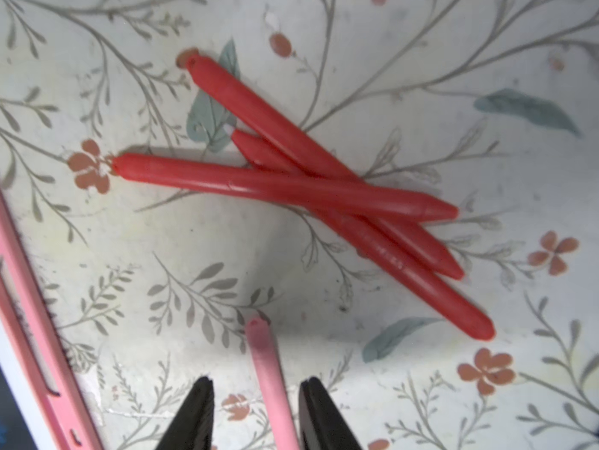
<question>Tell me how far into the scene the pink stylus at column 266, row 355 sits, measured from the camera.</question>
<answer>11.1 centimetres</answer>
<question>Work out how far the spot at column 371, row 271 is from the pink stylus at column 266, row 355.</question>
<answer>5.0 centimetres</answer>
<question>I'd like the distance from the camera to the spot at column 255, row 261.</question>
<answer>10.5 centimetres</answer>
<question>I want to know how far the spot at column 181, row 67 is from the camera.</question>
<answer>9.2 centimetres</answer>
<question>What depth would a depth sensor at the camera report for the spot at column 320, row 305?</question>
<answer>11.0 centimetres</answer>
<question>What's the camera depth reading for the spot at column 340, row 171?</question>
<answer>9.9 centimetres</answer>
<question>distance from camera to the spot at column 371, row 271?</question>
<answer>10.9 centimetres</answer>
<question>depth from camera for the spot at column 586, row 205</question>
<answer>11.0 centimetres</answer>
